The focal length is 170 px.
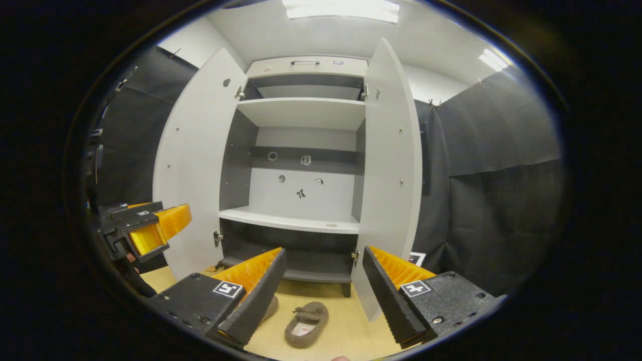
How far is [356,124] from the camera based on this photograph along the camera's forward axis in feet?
2.11

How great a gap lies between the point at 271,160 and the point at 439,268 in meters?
1.56

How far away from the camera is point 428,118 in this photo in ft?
3.51

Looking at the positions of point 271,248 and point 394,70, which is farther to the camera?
point 271,248

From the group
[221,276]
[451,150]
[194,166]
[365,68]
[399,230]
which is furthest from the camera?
[451,150]

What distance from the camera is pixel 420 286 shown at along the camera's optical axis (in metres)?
0.06

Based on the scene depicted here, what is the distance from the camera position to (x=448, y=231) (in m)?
0.94

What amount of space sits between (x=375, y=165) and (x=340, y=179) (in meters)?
0.36

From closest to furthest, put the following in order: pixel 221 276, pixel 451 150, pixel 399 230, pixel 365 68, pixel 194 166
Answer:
pixel 221 276
pixel 399 230
pixel 194 166
pixel 365 68
pixel 451 150

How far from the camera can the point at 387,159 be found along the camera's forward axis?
0.947ft

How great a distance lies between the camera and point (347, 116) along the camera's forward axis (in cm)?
57.8

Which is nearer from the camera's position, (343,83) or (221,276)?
(221,276)

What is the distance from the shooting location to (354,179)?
2.348ft

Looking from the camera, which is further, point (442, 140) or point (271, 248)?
point (442, 140)

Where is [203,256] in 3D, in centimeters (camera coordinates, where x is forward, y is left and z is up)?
(34.0, 36.2, -25.2)

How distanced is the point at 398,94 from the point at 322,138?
1.767ft

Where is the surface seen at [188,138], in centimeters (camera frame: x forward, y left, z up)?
(29.2, 34.6, 13.5)

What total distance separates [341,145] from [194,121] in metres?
0.61

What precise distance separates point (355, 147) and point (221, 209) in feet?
2.11

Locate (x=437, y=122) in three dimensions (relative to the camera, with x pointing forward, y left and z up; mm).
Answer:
(1053, -1035, 632)

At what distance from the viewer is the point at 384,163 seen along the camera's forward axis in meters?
0.30

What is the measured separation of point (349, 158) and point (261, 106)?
0.46 metres

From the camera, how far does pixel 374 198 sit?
344mm
